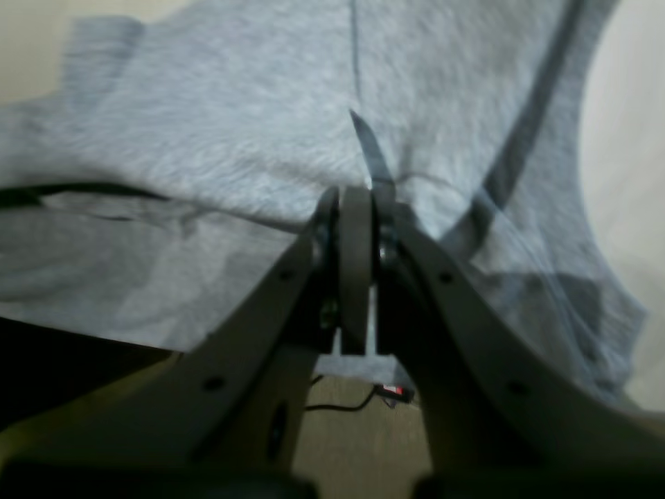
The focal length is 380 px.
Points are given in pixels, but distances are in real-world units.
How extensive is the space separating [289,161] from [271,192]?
17 millimetres

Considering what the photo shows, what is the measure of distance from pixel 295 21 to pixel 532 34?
11.2cm

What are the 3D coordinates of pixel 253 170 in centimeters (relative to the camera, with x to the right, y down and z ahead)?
(-3.7, -3.8, 18.5)

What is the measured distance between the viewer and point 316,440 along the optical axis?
3.765 ft

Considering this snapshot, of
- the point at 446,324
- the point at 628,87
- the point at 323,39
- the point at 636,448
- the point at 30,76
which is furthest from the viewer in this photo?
the point at 30,76

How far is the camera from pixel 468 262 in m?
0.17

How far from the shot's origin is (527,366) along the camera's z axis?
0.06 m

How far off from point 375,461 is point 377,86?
1129mm

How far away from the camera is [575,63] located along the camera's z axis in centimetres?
14.4

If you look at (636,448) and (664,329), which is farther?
(664,329)

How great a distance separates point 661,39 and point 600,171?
5.1 centimetres

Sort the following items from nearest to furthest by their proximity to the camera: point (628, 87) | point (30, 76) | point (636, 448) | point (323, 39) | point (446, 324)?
point (636, 448), point (446, 324), point (628, 87), point (323, 39), point (30, 76)

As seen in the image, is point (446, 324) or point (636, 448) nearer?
point (636, 448)

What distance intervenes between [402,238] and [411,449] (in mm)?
1094

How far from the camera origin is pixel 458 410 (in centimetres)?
6.4

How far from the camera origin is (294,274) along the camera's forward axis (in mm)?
86

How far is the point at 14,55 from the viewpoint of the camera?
0.28 m

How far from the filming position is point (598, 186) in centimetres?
14.8

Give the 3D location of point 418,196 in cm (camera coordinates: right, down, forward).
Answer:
(4.1, -2.5, 17.8)

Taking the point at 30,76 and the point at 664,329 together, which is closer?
the point at 664,329

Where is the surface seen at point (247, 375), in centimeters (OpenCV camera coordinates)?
(-1.3, 1.9, 6.0)

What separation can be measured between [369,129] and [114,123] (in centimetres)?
14.6

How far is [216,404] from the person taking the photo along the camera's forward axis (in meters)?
0.06
